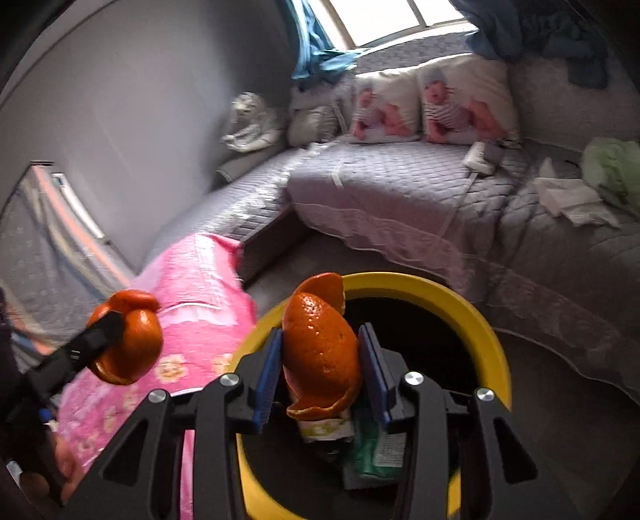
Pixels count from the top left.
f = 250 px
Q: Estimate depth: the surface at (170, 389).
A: 227mm
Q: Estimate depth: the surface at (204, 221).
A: 1156mm
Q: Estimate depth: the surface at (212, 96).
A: 1521mm
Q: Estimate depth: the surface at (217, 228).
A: 1087mm
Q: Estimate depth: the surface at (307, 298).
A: 127mm
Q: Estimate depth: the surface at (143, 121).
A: 1291mm
